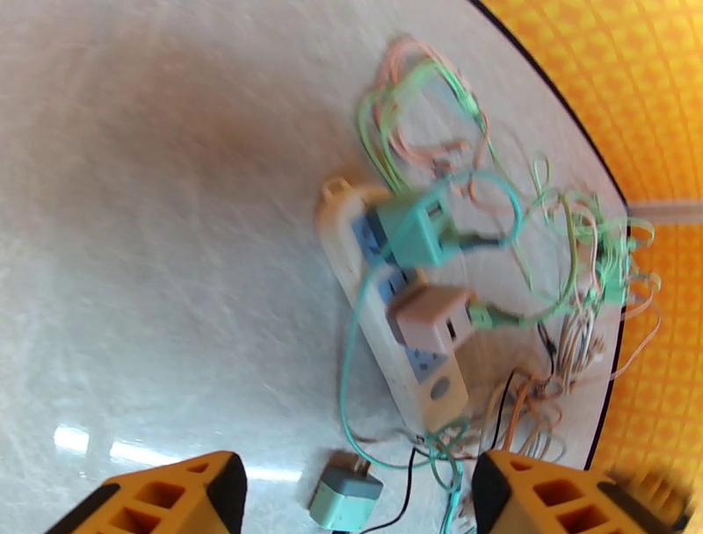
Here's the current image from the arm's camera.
1. Along the horizontal axis, is the pink adapter at 431,314 left of the end effector?
Options: Yes | No
No
2. Quick one: in the image, is the loose teal plug at 345,497 down or up from the white power strip at 413,374?
Options: down | up
down
3. Does a move to the right take the gripper away from the teal adapter at 413,230?
Options: Yes | No
No
4. After a forward step of 20 cm, would the gripper's fingertips sit beyond the white power strip at 413,374?
Options: Yes | No
Yes
5. Relative to the teal adapter at 413,230, where is the loose teal plug at 345,497 along the camera's left/right, up/down and forward/back axes?
Options: right: 3.7 cm / up: 17.5 cm / forward: 2.7 cm | left: 3.7 cm / down: 17.5 cm / forward: 2.7 cm | left: 3.7 cm / up: 17.5 cm / forward: 2.7 cm | right: 3.7 cm / down: 17.5 cm / forward: 2.7 cm
left: 3.7 cm / down: 17.5 cm / forward: 2.7 cm
6. Is the white power strip at 413,374 to be moved right or left in the image to line up with the gripper, which stays still?
Options: left | right
left
7. If someone slid the pink adapter at 431,314 over to the teal adapter at 413,230, would it travel up or down in the frame?
Options: down | up
up
